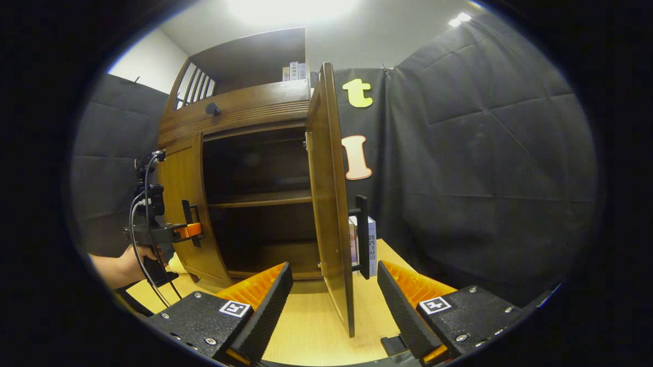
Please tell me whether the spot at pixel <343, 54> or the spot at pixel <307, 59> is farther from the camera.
the spot at pixel <343, 54>
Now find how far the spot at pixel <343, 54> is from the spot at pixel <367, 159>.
110.6 cm
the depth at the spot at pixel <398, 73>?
90.3 cm
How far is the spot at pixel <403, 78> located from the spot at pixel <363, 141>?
57.1 cm
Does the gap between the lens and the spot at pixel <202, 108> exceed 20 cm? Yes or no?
yes
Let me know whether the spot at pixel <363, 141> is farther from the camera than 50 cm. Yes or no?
yes
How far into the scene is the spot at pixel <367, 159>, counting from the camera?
113.5 cm
